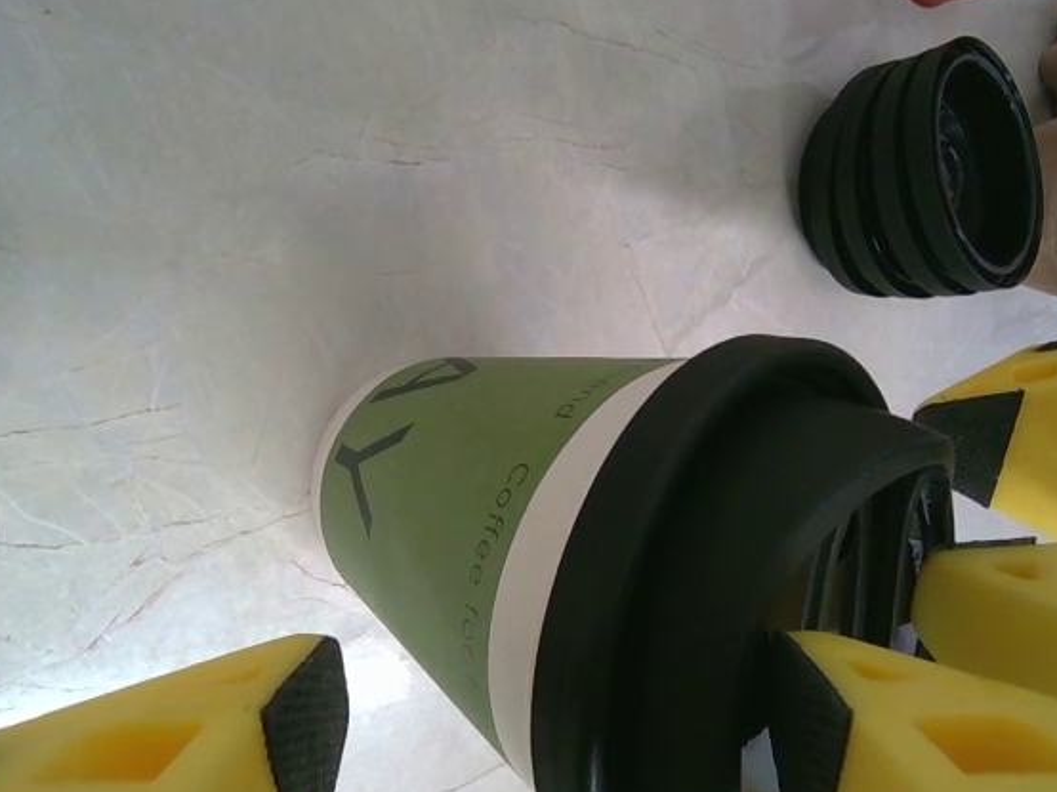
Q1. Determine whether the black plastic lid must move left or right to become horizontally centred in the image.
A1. Left

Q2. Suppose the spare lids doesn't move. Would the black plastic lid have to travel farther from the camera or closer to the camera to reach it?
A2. Farther

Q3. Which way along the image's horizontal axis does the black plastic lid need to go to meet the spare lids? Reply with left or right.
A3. Right

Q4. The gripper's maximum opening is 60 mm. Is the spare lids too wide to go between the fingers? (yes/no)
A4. Yes

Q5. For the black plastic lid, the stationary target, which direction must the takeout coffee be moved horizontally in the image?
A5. Right

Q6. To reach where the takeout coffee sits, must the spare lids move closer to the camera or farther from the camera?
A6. Closer

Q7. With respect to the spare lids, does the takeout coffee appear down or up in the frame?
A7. Down

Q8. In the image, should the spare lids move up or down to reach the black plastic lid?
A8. Down

